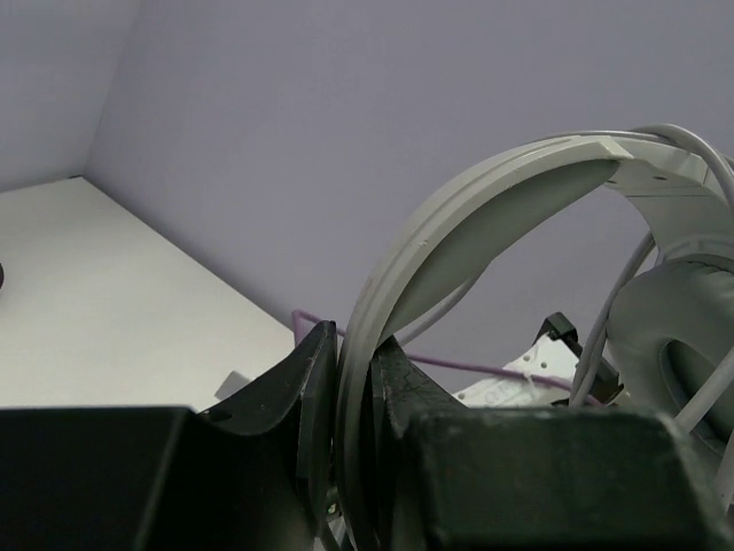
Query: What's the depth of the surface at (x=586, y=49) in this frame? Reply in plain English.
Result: The surface at (x=586, y=49) sits about 0.616 m away.
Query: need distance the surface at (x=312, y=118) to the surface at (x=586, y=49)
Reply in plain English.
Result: My estimate is 0.416 m.
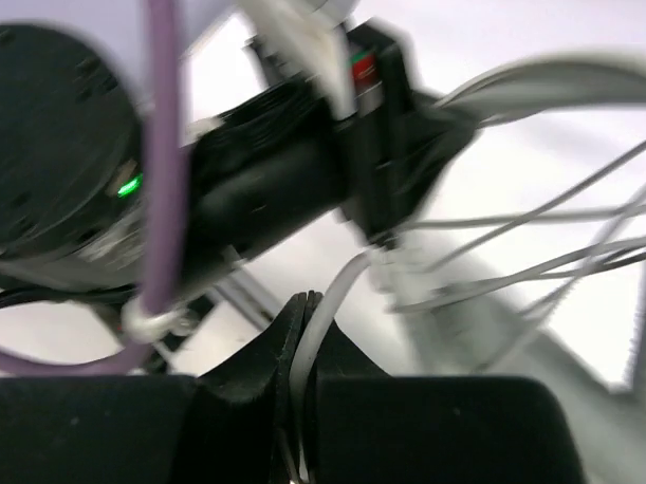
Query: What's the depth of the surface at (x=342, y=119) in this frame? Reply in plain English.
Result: The surface at (x=342, y=119) sits about 0.151 m away.
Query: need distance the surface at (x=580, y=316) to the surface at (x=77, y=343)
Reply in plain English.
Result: My estimate is 0.529 m.
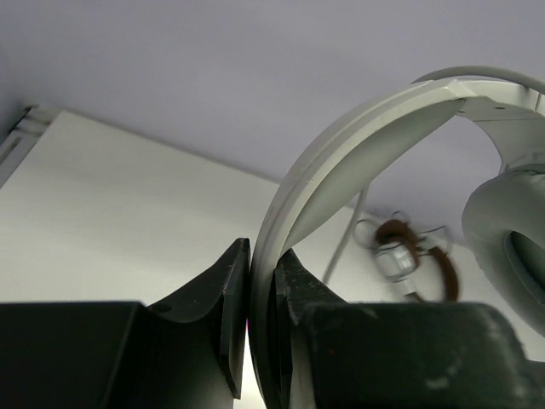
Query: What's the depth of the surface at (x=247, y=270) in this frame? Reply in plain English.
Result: The surface at (x=247, y=270) sits about 0.127 m away.
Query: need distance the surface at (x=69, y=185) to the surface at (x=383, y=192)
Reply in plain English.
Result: My estimate is 0.554 m.
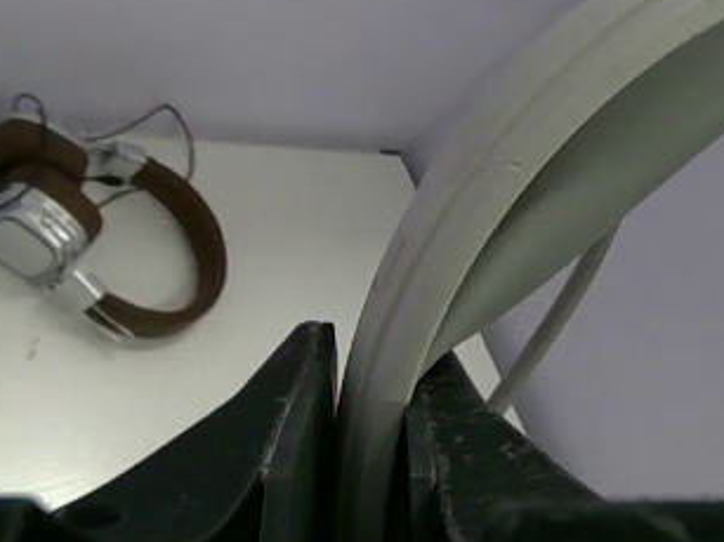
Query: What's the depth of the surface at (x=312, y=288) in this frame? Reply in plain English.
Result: The surface at (x=312, y=288) sits about 0.816 m away.
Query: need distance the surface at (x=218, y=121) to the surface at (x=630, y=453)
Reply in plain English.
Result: My estimate is 0.475 m.
